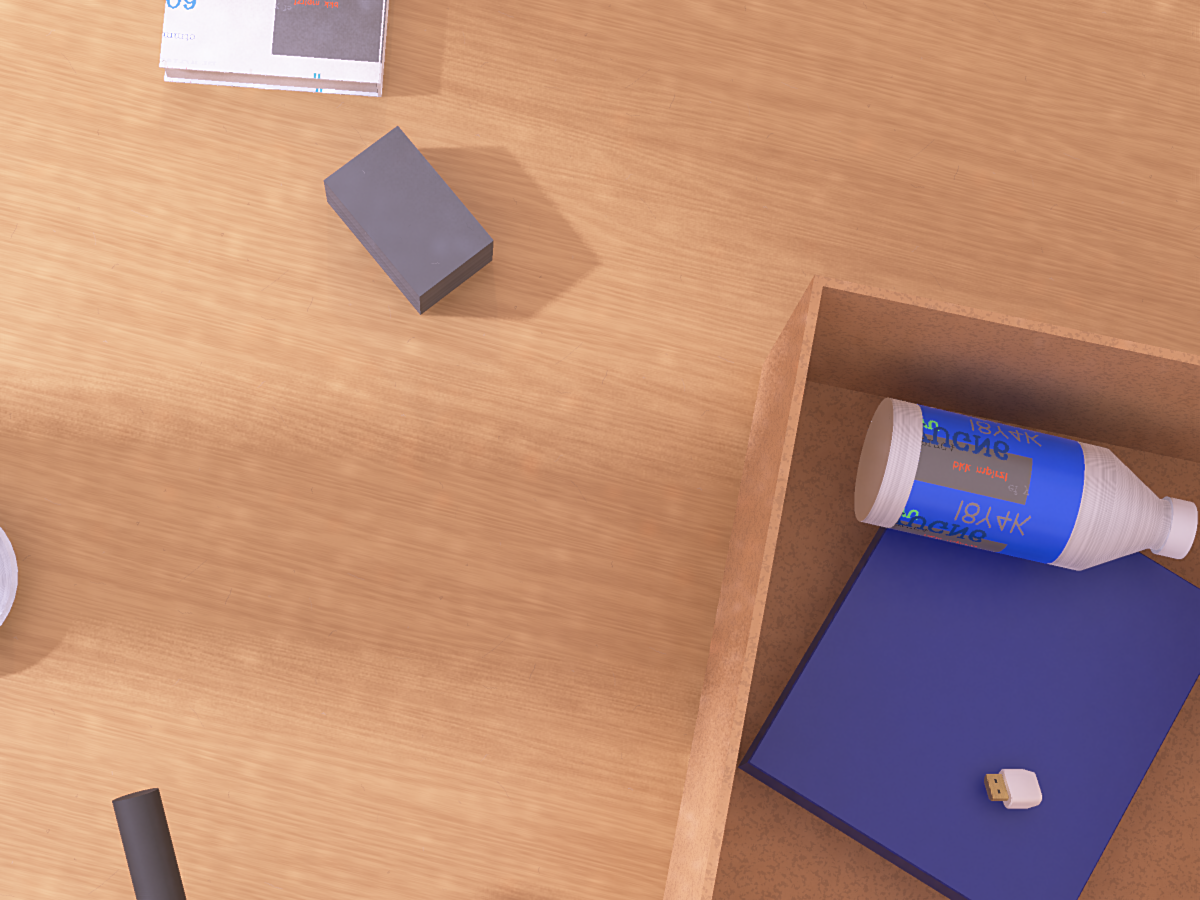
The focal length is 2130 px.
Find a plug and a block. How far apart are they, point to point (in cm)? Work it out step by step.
Plug: pixel (1014, 788), depth ≈ 106.9 cm
Block: pixel (409, 220), depth ≈ 113.1 cm
Difference in the image plane ≈ 42.6 cm
Depth difference = 113.1 − 106.9 = 6.2 cm
Straight-line distance = √(difference in the image plane² + depth difference²) = √(42.6² + 6.2²) = 43.0 cm
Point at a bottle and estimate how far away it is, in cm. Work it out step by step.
Location: (1010, 490)
Opposite edges: (1013, 555), (1042, 433)
Span in pixels = √((1042 − 1013)² + (555 − 433)²) = 125 px
Actual span ≈ 6.3 cm
Distance from the camera = focal length × actual span / span in pixels = 2130 × 6.3 / 125 = 107.4 cm
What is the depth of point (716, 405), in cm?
115.9
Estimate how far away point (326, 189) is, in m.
1.14
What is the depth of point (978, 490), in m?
1.05
